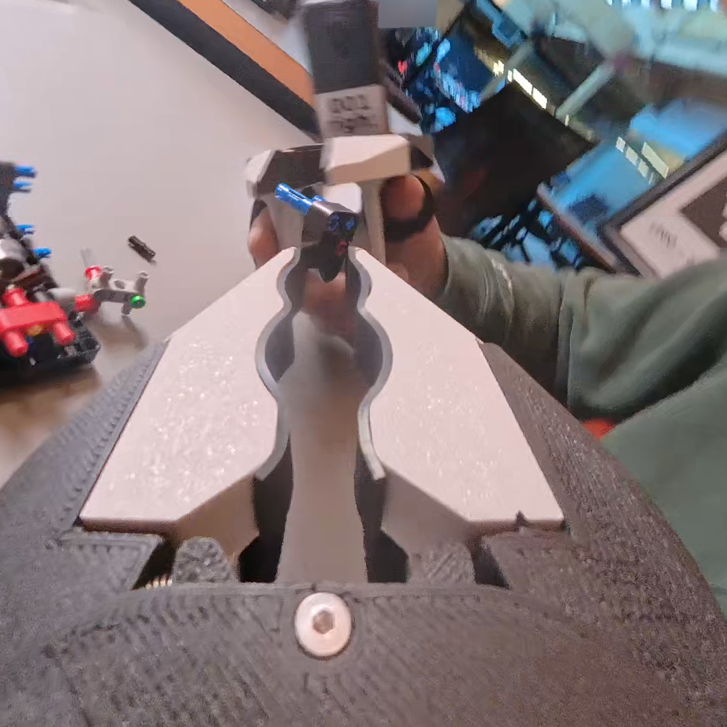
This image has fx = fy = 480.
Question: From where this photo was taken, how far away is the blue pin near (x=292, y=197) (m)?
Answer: It's about 0.136 metres away.

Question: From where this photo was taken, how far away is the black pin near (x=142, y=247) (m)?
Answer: It's about 0.248 metres away.

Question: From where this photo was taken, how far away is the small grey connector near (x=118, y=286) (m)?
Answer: It's about 0.206 metres away.

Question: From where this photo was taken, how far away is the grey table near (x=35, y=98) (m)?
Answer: It's about 0.269 metres away.

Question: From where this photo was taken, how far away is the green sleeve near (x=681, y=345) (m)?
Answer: It's about 0.344 metres away.

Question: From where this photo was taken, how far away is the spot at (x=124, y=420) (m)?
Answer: It's about 0.077 metres away.

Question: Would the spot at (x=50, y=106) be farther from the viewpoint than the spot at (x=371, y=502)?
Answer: Yes

